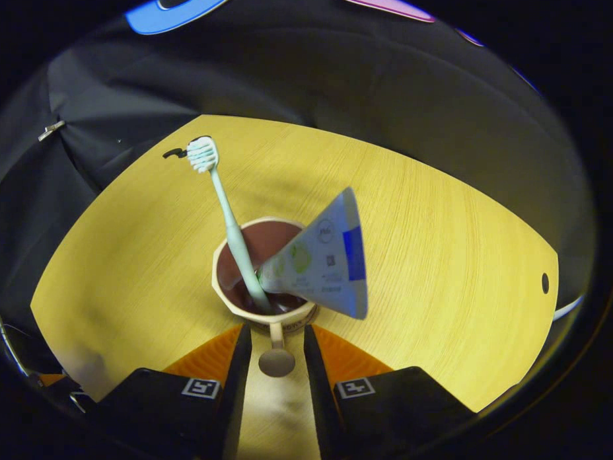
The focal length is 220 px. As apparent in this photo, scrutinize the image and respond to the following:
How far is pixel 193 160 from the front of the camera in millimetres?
101

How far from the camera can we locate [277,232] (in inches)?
6.36

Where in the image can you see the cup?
(254, 313)

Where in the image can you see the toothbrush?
(232, 226)

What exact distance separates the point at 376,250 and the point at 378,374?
183 millimetres

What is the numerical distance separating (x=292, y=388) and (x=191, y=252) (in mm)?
215

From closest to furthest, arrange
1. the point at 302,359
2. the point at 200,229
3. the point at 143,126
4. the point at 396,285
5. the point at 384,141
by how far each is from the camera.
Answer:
the point at 302,359, the point at 396,285, the point at 200,229, the point at 384,141, the point at 143,126

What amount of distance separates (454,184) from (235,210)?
15.24 inches

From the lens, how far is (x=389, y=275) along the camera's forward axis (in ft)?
0.75

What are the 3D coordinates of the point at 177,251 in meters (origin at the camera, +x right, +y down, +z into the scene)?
(-0.165, 0.031, 0.236)

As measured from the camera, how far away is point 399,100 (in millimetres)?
241

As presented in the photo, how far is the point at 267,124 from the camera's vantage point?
417mm

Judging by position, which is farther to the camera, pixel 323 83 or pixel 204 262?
pixel 323 83

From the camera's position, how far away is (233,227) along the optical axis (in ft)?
0.43

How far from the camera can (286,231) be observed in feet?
0.52

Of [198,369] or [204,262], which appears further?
[204,262]

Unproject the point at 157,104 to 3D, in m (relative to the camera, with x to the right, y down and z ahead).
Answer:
(-0.396, -0.408, 0.383)

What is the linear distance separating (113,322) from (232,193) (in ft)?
0.91

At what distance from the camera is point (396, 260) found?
23.8 centimetres

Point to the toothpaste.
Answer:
(325, 264)
